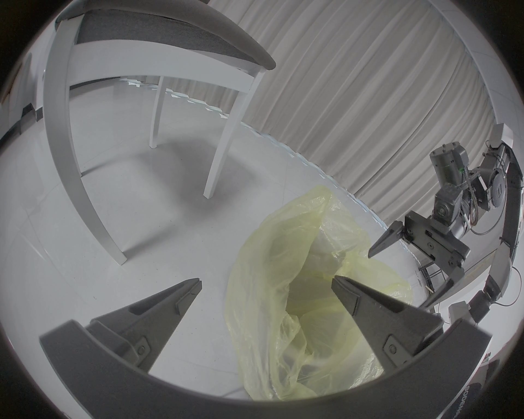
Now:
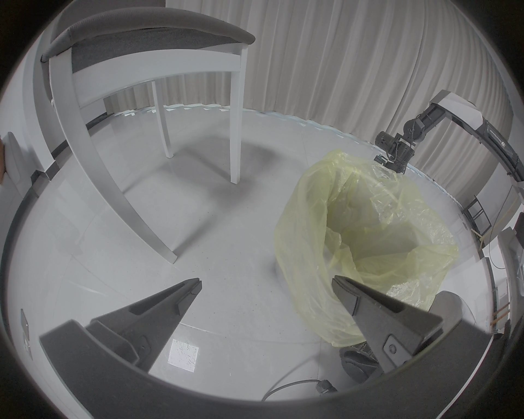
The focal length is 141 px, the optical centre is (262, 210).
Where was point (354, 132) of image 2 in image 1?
[336, 177]
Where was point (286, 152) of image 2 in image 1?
[267, 180]
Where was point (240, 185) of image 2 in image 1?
[212, 201]
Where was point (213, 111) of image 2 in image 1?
[212, 114]
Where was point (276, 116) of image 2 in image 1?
[270, 140]
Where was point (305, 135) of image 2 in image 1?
[290, 167]
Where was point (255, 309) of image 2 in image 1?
[194, 332]
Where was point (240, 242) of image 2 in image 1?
[194, 262]
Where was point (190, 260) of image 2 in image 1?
[139, 266]
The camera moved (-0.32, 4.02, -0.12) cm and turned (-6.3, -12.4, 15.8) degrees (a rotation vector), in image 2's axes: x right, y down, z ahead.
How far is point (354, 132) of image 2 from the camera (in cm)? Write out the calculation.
Match in image 1: (336, 177)
Lens distortion: too large to triangulate
Depth: about 115.1 cm
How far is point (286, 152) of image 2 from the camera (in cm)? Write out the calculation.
Match in image 1: (267, 180)
Lens distortion: small
With the camera's turn undone = (267, 180) rotated by (6.3, 12.4, -15.8) degrees = (287, 158)
Parallax in y = 158 - 152 = 6 px, too small to triangulate
Depth: about 71.6 cm
